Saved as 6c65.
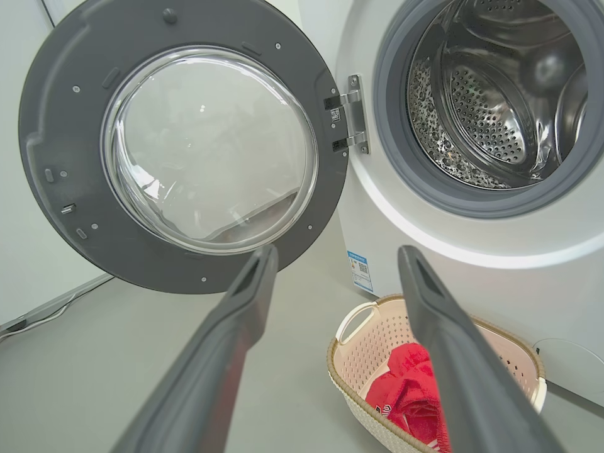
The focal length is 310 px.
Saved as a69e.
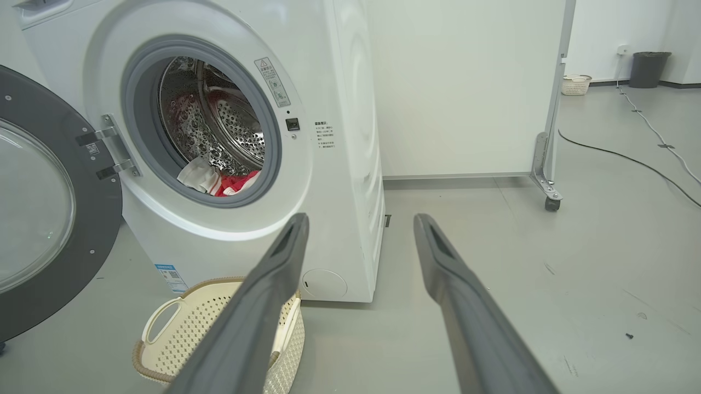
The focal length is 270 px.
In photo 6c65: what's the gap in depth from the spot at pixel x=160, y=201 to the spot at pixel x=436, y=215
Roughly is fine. Estimated 11 centimetres.
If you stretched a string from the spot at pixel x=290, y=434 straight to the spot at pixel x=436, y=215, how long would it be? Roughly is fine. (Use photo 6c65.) Roughly 44 centimetres in a straight line.
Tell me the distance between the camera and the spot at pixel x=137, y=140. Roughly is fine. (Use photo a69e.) It's about 51 centimetres away.
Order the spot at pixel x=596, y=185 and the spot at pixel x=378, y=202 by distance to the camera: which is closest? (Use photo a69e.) Should be the spot at pixel x=378, y=202.
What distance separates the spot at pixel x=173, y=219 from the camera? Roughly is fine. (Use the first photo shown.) Close to 39 centimetres.
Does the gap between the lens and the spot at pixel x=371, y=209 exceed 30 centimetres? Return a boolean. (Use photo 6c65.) True
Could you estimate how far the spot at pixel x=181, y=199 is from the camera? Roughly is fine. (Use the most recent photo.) 57 centimetres or so.
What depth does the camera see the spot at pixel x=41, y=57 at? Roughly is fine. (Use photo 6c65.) The camera is 34 centimetres from the spot at pixel x=41, y=57.
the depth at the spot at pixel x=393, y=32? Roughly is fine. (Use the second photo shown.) Somewhere near 82 centimetres.
